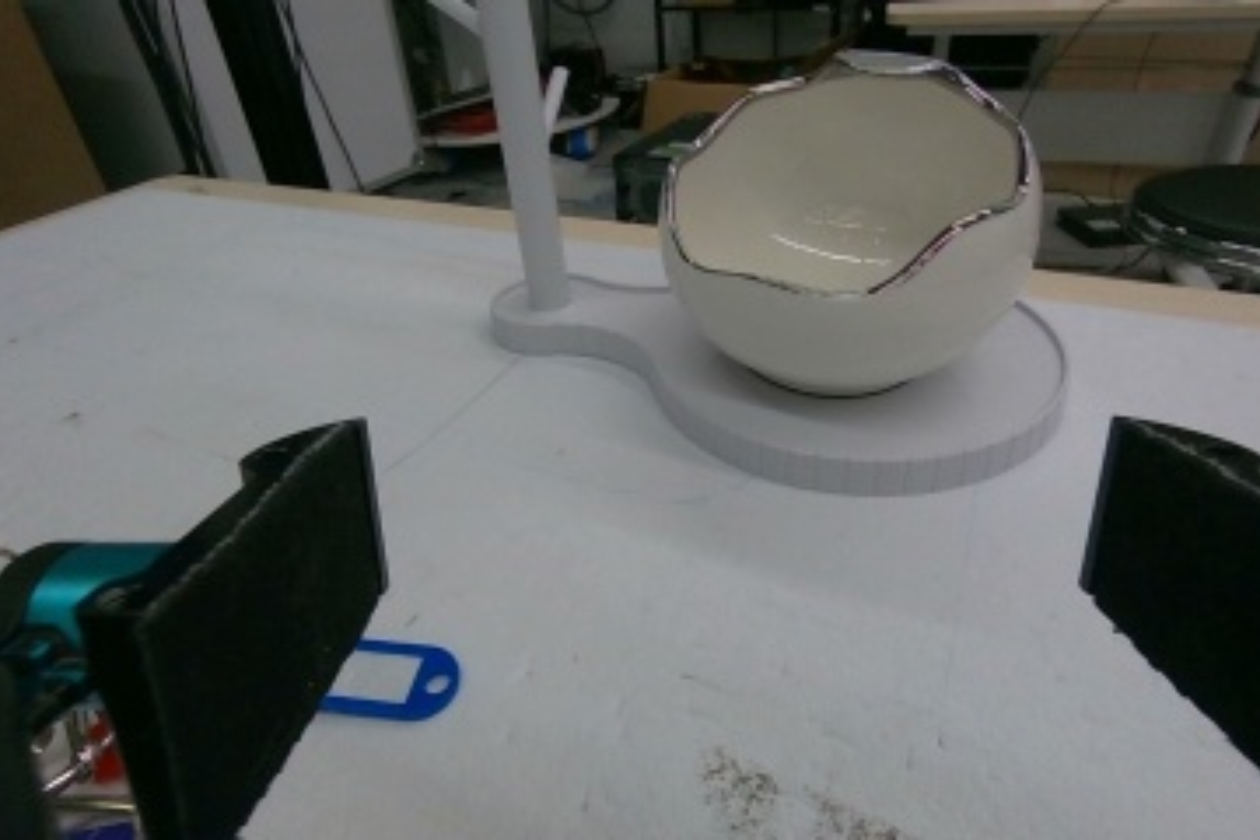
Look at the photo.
**Question:** In this image, is the white egg-shaped bowl seen at (855, 194) narrower than 7 cm?
**Answer:** No

